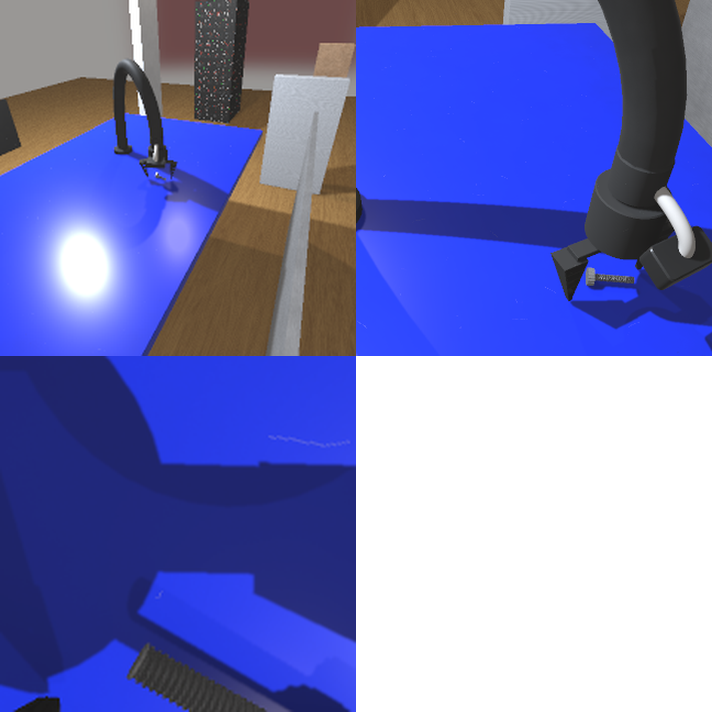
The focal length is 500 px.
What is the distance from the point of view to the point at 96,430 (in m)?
0.094

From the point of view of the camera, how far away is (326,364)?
0.282ft

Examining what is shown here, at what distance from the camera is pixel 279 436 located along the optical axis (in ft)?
0.295

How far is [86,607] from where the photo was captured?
10.3 cm

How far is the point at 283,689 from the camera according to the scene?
0.102 m

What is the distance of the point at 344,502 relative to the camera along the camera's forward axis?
0.091 metres

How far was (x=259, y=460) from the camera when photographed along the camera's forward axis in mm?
91

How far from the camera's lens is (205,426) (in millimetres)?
91
